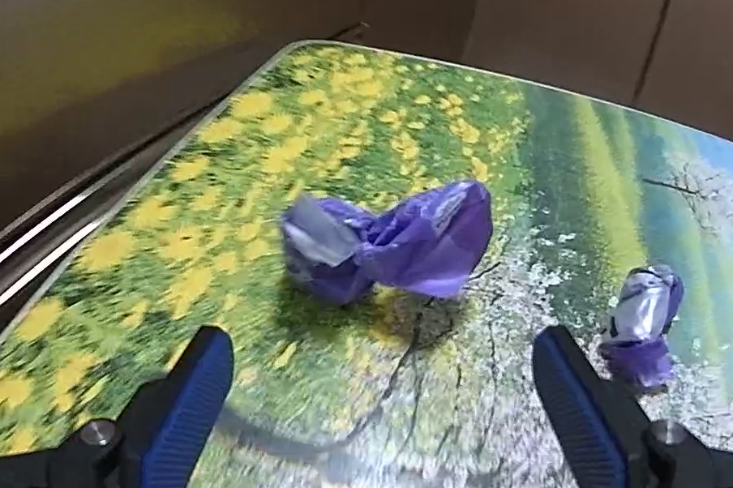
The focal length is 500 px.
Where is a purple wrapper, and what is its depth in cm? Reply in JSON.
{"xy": [636, 353], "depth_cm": 19.7}
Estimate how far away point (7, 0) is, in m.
0.208
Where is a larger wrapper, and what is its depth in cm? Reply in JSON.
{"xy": [424, 246], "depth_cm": 20.6}
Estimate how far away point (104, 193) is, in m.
0.334
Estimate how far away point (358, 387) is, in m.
0.196
